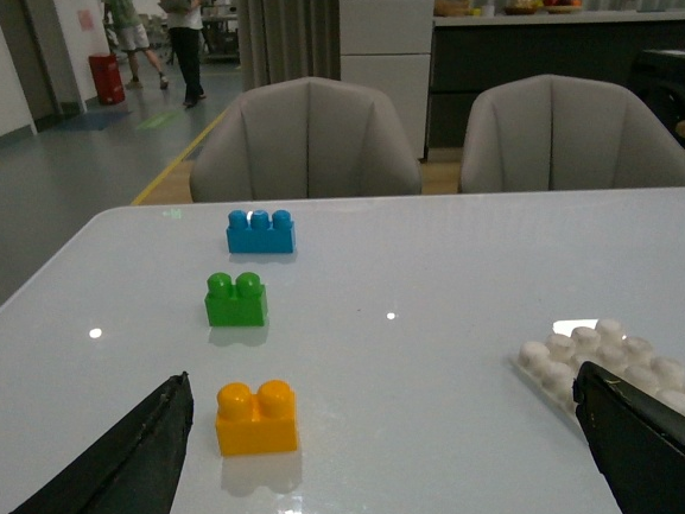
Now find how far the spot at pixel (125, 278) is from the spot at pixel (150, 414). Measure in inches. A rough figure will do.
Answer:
My estimate is 25 in.
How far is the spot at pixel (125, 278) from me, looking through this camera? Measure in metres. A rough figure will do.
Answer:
It's about 0.65 m away.
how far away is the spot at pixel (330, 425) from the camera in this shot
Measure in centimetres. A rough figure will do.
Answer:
Approximately 41 cm.
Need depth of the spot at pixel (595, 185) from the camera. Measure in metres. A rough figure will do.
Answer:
Depth: 1.06 m.
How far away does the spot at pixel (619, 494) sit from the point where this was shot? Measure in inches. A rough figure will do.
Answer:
Its depth is about 3 in.
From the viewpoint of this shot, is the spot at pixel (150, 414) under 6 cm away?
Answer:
No.
